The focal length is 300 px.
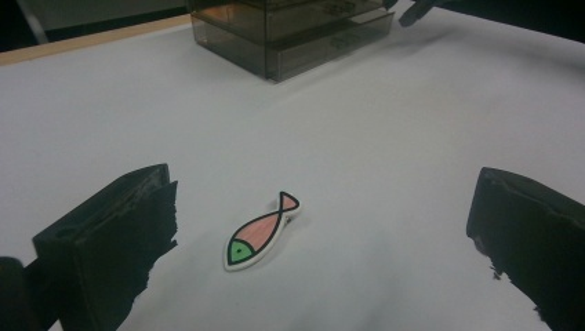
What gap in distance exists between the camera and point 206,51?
36.1cm

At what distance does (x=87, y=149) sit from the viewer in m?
0.22

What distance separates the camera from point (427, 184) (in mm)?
217

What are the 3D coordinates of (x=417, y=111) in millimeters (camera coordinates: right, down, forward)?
(121, -53, 289)

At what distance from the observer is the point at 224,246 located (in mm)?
170

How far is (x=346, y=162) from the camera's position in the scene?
229 millimetres

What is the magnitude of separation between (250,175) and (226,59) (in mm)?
192

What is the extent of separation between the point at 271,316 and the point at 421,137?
19.4cm

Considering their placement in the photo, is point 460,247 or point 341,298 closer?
point 341,298

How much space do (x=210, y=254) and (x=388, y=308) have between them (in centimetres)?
9.8

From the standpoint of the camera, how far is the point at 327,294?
154 mm

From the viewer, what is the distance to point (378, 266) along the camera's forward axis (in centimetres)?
16.6

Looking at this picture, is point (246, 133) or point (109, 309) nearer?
point (109, 309)

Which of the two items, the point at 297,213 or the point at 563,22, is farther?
the point at 563,22

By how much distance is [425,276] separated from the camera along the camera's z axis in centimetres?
16.4

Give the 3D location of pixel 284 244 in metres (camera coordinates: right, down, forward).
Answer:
(-0.004, 0.046, 0.173)

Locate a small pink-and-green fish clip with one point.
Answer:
[260, 231]

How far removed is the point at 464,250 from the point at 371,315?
0.07 meters
